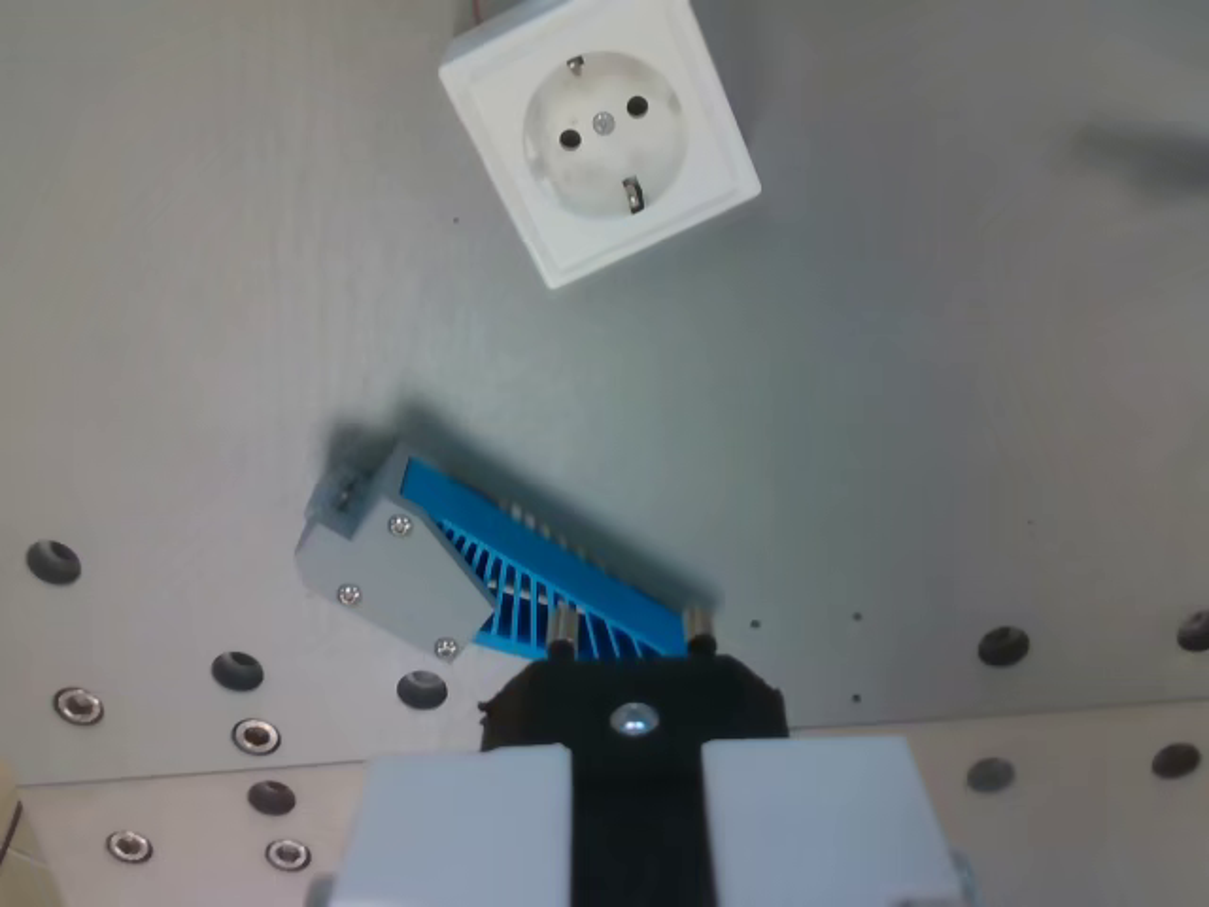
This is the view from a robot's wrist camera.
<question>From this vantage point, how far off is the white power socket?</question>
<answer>296 mm.</answer>
